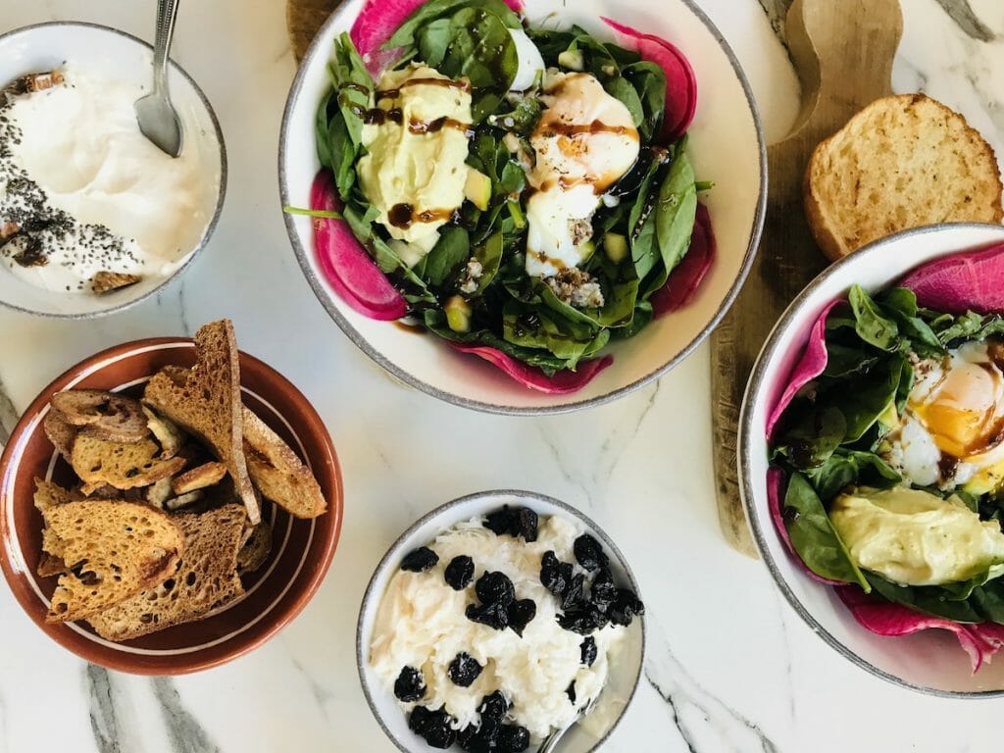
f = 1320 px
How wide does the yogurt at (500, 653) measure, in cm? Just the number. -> 10.7
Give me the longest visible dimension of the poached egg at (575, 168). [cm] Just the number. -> 8.9
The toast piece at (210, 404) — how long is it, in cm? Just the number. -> 8.5
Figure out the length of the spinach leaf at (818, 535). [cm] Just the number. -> 5.8
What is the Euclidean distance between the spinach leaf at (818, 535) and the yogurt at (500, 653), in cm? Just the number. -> 15.2
